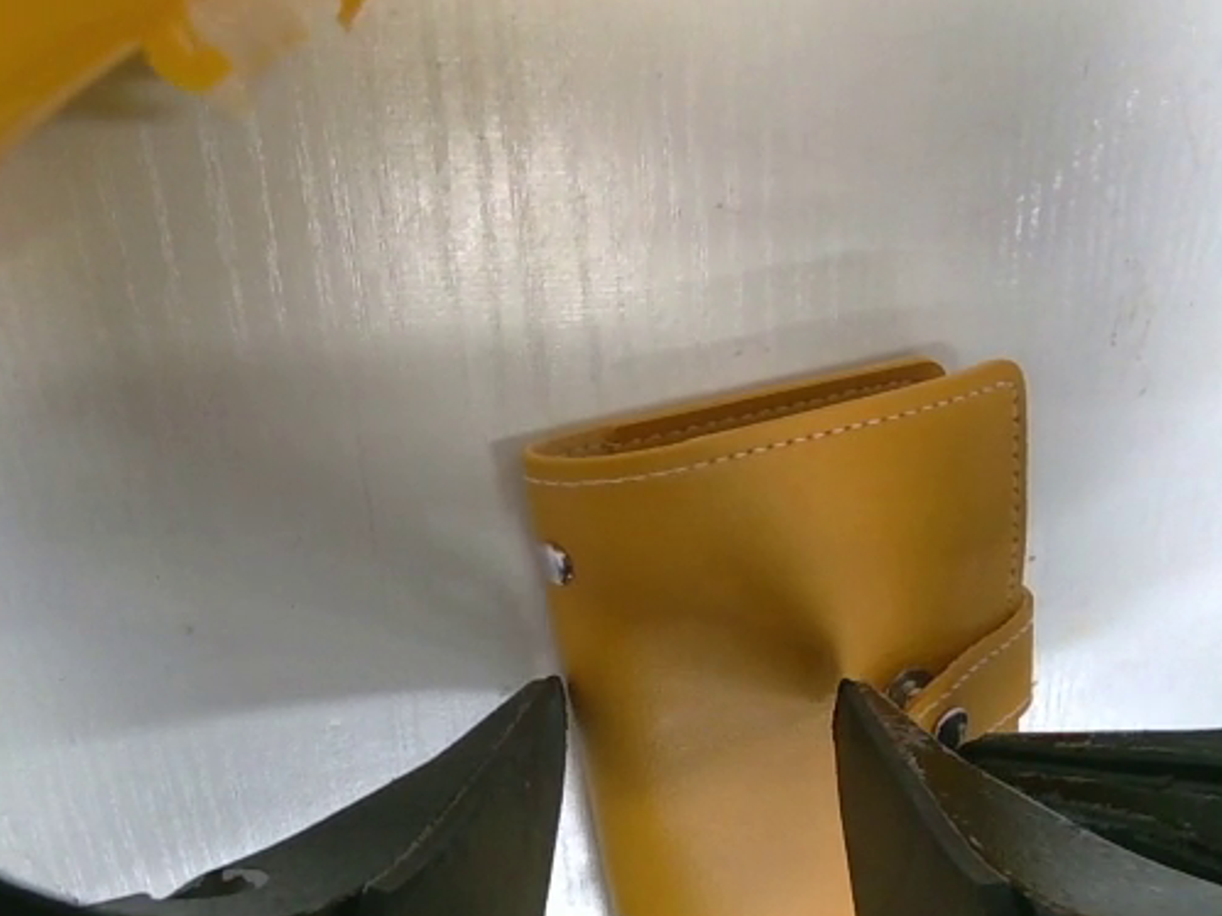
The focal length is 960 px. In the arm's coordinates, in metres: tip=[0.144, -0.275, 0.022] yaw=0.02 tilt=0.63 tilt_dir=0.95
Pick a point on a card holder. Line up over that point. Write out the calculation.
Card holder: pixel (765, 603)
Spot straight below the gripper: (699, 701)
Error right in the picture ≈ 0.009 m
Error up in the picture ≈ 0.017 m
Picture right, in the arm's axes = (cos(yaw), sin(yaw)) = (cos(0.02), sin(0.02)) = (1.000, 0.020)
Picture up, in the arm's axes = (-sin(yaw), cos(yaw)) = (-0.020, 1.000)
Move = error right × picture right + error up × picture up = 0.009 × (1.000, 0.020) + 0.017 × (-0.020, 1.000) = (0.009, 0.017) m
Target = tip + move = (0.144, -0.275) + (0.009, 0.017) = (0.153, -0.258) m
Length of the move = √(0.009² + 0.017²) = 0.019 m
Already lined up (within 0.02 m)? 0.019 < 0.02, so yes
